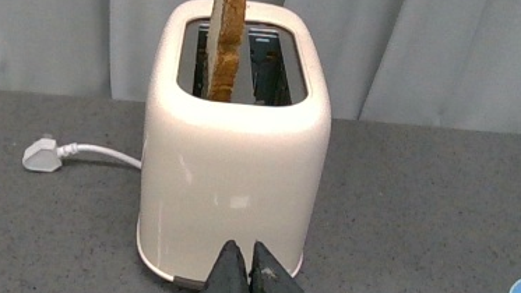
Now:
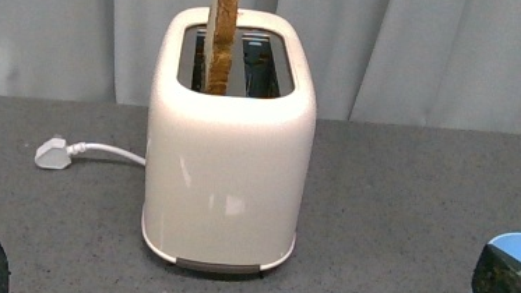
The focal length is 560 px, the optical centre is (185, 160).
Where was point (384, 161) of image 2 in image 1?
[396, 165]
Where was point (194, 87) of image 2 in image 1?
[196, 89]
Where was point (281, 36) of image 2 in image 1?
[291, 33]
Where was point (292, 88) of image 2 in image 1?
[305, 94]
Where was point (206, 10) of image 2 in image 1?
[209, 2]
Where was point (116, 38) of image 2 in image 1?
[112, 30]
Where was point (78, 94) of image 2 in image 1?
[71, 88]
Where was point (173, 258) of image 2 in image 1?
[171, 276]
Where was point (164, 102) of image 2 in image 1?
[162, 107]
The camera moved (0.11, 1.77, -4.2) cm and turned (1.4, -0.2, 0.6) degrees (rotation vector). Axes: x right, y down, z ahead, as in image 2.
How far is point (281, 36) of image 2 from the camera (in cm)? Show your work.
In image 1: (291, 33)
Lens distortion: small
With the camera's turn undone = (291, 33) rotated by (-1.4, 0.2, -0.6) degrees = (291, 46)
Disparity in x = 291 − 281 = 10 px
Pixels from centre = 291 − 185 = 106 px
Depth = (focal length × move right − pixels from centre × move ahead) ÷ disparity = (560 × 0.11 − 106 × (-4.2)) ÷ 10 = (61.6 − (-445.2)) ÷ 10 = 506.8 ÷ 10 = 50.7 cm
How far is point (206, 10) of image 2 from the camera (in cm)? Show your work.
In image 1: (209, 2)
Lens distortion: small
With the camera's turn undone = (209, 2) rotated by (-1.4, 0.2, -0.6) degrees = (209, 16)
Disparity in y = 16 − 10 = 6 px, too small to triangulate
Depth ≈ 54.5 cm
